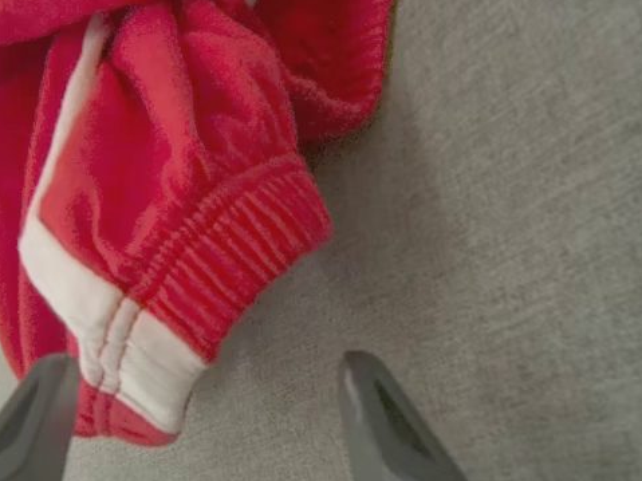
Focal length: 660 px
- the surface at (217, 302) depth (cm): 11.7
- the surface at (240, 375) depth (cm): 22.3
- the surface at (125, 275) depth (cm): 11.7
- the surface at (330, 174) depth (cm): 20.2
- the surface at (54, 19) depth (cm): 14.5
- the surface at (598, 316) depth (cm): 12.3
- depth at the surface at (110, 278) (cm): 11.8
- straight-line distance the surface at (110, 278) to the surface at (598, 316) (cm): 8.8
